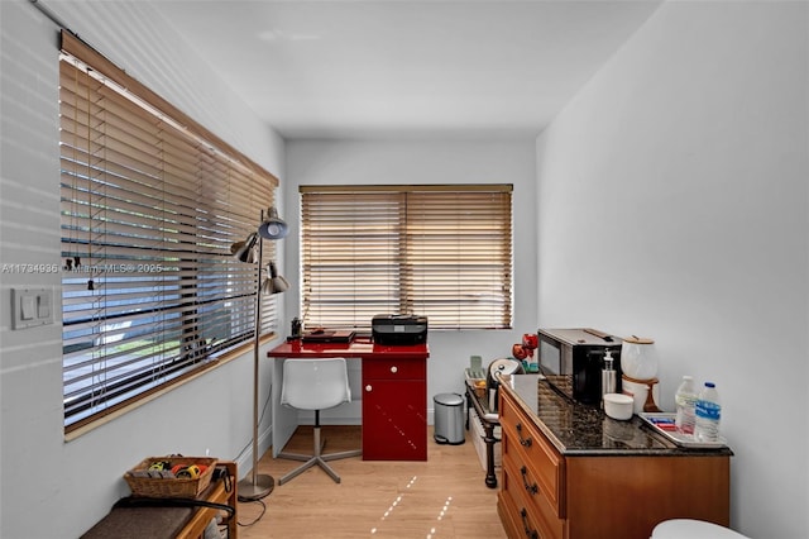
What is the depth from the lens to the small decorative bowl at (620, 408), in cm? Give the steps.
Edges: (603, 407), (634, 407)
True span across the line of sight ≈ 12.1 cm
Span in pixels = 634 - 603 = 31 px
Focal length ≈ 410 px
Depth = focal length * true span / span in pixels = 410 * 12.1 / 31 = 160.0 cm
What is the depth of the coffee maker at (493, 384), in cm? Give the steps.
Edges: (520, 361), (488, 408)
True span across the line of sight ≈ 39.4 cm
Span in pixels = sqrt((520 - 488)^2 + (408 - 361)^2) = 57 px
Depth = focal length * true span / span in pixels = 410 * 39.4 / 57 = 283.4 cm
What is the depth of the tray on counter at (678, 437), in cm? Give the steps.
Edges: (642, 412), (714, 449)
True span across the line of sight ≈ 28.4 cm
Span in pixels = sqrt((714 - 642)^2 + (449 - 412)^2) = 81 px
Depth = focal length * true span / span in pixels = 410 * 28.4 / 81 = 143.8 cm
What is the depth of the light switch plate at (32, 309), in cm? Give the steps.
Edges: (11, 309), (53, 309)
True span across the line of sight ≈ 12.3 cm
Span in pixels = 53 - 11 = 42 px
Depth = focal length * true span / span in pixels = 410 * 12.3 / 42 = 120.1 cm
